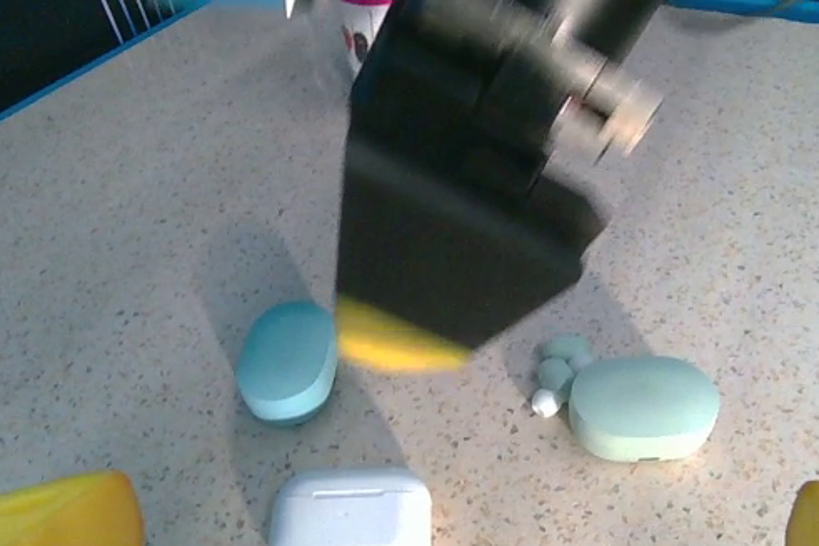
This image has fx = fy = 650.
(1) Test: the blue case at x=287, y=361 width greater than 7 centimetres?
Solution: no
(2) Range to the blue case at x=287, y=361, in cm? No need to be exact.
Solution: ~28 centimetres
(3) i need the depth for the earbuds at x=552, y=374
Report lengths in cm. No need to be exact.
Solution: ~29 centimetres
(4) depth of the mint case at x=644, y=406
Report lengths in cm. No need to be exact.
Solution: ~26 centimetres
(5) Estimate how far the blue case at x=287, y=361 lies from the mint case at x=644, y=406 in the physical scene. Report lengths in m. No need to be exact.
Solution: ~0.15 metres
